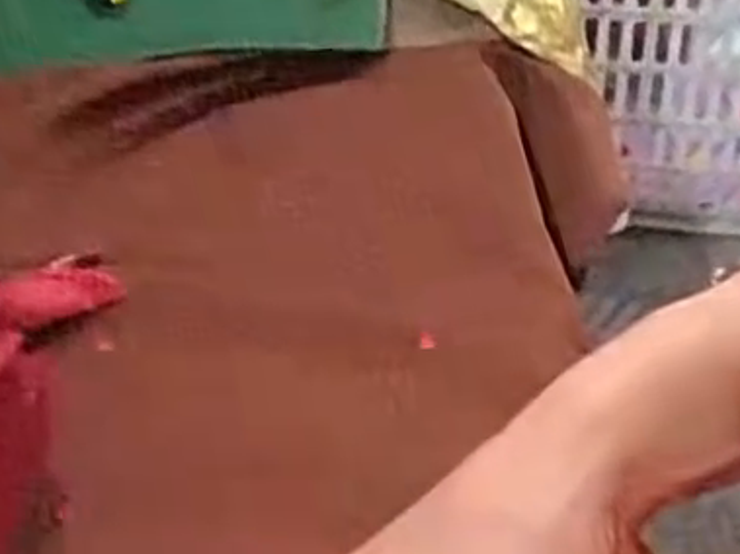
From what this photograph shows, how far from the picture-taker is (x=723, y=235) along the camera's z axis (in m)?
1.166

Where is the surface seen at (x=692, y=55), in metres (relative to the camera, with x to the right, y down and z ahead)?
(0.276, -0.190, 1.045)

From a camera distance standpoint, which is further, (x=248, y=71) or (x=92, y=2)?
(x=92, y=2)

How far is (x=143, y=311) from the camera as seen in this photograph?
0.451 m

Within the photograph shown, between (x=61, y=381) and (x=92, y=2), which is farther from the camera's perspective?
(x=92, y=2)

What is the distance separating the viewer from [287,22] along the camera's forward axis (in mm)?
577

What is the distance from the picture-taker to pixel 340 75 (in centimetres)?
51.7

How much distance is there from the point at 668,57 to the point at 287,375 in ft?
2.287

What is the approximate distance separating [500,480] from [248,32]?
344 millimetres

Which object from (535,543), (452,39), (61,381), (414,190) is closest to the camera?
(535,543)

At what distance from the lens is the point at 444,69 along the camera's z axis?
52.8 centimetres

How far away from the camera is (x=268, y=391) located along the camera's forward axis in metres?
0.450

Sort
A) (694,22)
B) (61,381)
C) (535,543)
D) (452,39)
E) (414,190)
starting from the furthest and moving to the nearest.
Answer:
(694,22) > (452,39) > (414,190) > (61,381) > (535,543)

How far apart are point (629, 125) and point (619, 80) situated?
0.202 feet

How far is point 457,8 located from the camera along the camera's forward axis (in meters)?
0.553

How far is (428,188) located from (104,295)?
137 millimetres

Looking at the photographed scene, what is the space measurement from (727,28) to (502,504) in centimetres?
81.5

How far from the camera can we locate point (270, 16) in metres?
0.578

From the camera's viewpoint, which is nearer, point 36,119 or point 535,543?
point 535,543

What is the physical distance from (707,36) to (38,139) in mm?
688

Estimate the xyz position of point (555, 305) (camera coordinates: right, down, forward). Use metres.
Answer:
(0.072, 0.011, 0.472)

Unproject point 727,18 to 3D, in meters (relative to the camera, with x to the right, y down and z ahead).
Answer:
(0.293, -0.212, 0.999)

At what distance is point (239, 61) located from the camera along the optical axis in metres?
0.516
